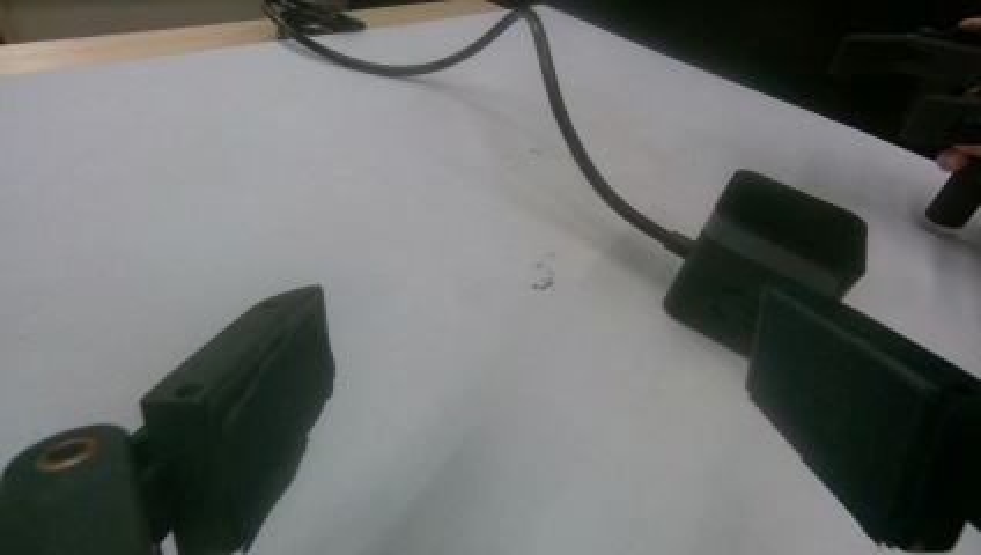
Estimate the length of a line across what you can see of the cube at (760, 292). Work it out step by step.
Real size ≈ 7.7 cm
Edges: (730, 348), (811, 198)
Size in the image = sqrt((811 - 730)^2 + (348 - 198)^2) = 170 px
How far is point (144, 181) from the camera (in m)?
0.24
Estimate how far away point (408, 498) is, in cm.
15.5
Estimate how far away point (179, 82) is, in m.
0.32
